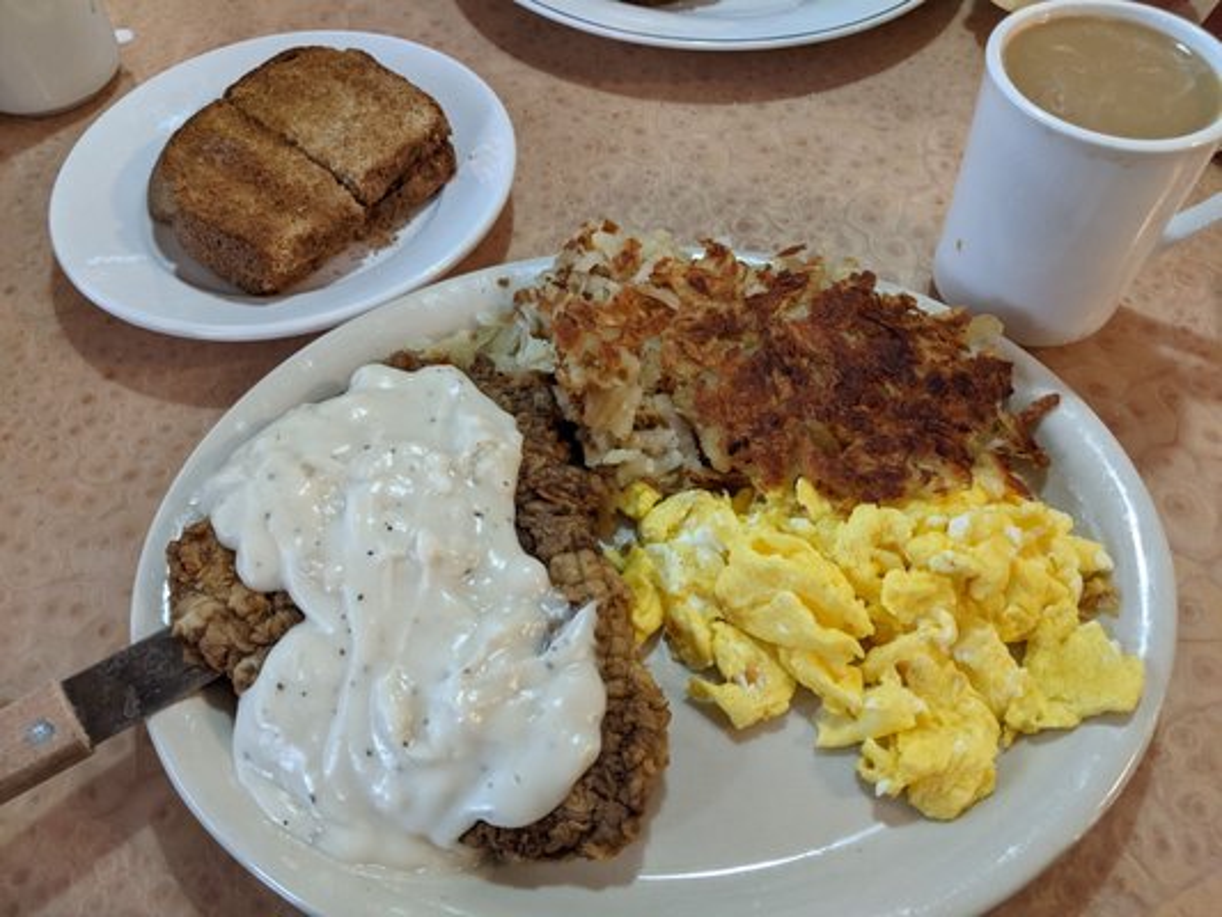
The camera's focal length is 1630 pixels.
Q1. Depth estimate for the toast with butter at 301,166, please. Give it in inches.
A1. about 21.8 in

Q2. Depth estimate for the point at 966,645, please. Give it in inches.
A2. about 17.0 in

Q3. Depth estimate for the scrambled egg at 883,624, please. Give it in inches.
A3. about 17.2 in

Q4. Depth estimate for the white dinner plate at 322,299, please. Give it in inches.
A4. about 20.6 in

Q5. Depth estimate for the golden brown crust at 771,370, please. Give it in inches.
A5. about 18.5 in

